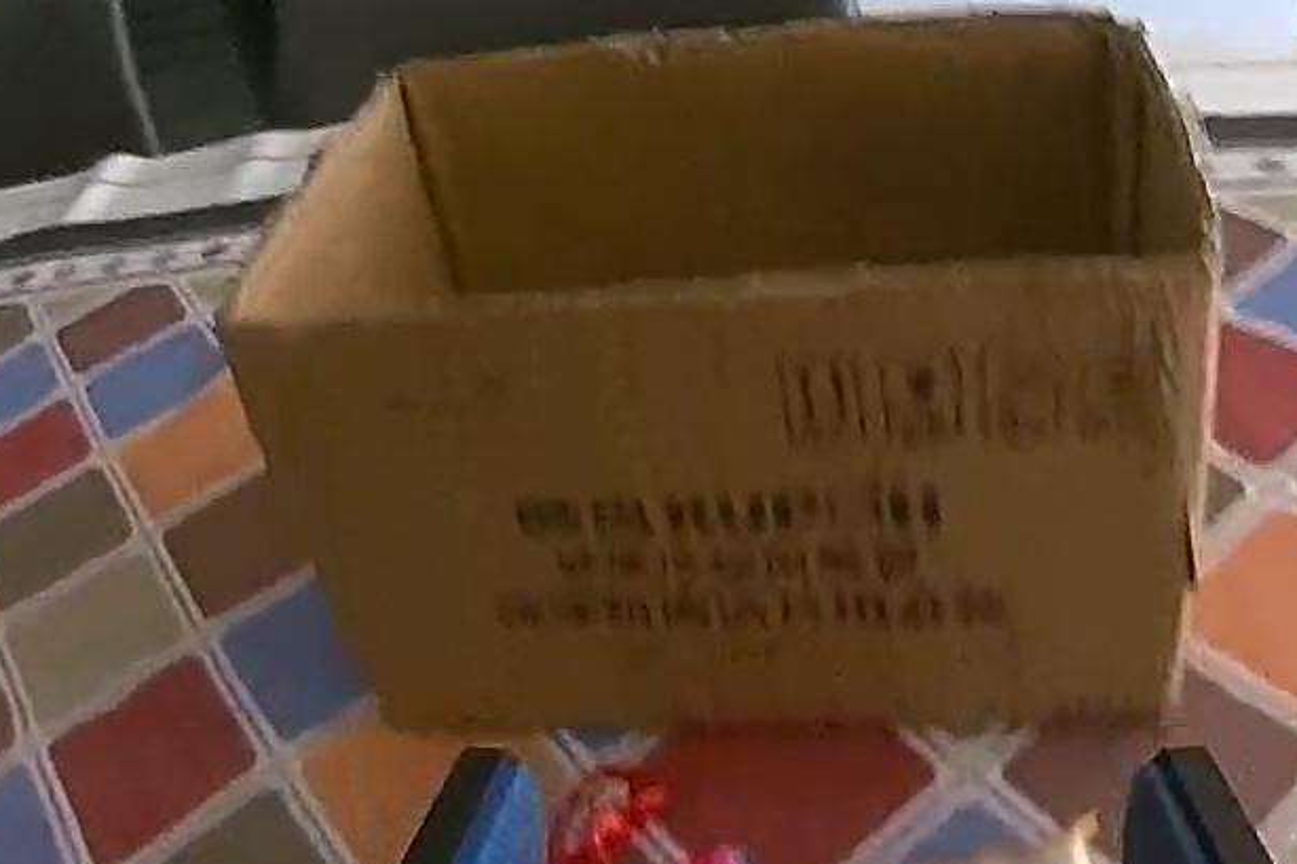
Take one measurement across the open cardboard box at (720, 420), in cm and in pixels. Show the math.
Physical size ≈ 20.7 cm
Edge pixels: (715, 731), (727, 29)
Size in the image = √((727 - 715)² + (731 - 29)²) = 702 px
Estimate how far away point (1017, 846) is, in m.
0.327
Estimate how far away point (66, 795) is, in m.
0.364
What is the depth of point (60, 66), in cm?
85.2
